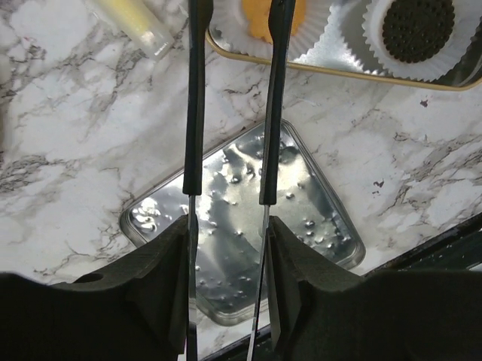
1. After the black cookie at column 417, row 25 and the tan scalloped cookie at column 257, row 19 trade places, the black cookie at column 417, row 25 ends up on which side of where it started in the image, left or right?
Left.
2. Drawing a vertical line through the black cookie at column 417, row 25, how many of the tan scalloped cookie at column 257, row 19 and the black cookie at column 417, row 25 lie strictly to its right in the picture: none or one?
None.
